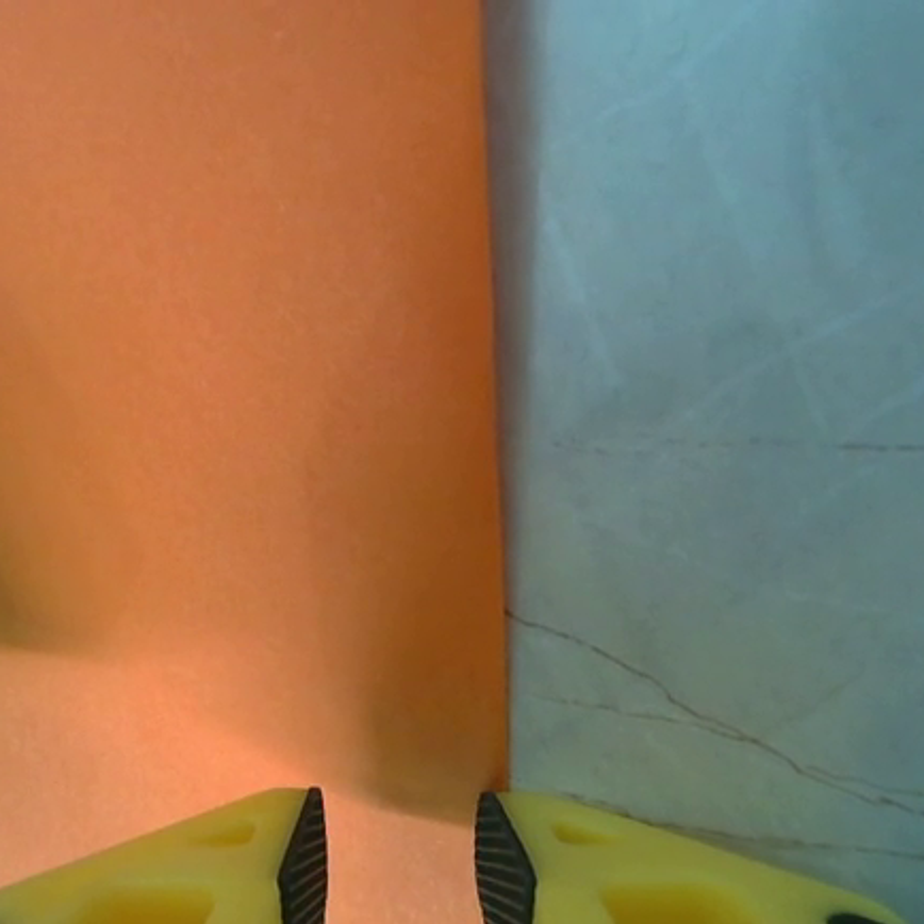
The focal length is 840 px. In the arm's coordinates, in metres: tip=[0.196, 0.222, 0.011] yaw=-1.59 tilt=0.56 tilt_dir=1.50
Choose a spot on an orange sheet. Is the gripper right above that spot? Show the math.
Orange sheet: pixel (135, 265)
Going straight down, the gripper lands at: (416, 815)
Gap right in the picture ≈ -0.031 m
Gap up in the picture ≈ 0.058 m
Picture right, in the arm's axes = (cos(yaw), sin(yaw)) = (cos(-1.59), sin(-1.59)) = (-0.019, -1.000)
Picture up, in the arm's axes = (-sin(yaw), cos(yaw)) = (1.000, -0.019)
Move = gap right × picture right + gap up × picture up = -0.031 × (-0.019, -1.000) + 0.058 × (1.000, -0.019) = (0.059, 0.030) m
Goal = tip + move = (0.196, 0.222) + (0.059, 0.030) = (0.255, 0.252) m
Length of the move = √(0.059² + 0.030²) = 0.066 m
Lined up (within 0.02 m)? 0.066 ≥ 0.02, so no
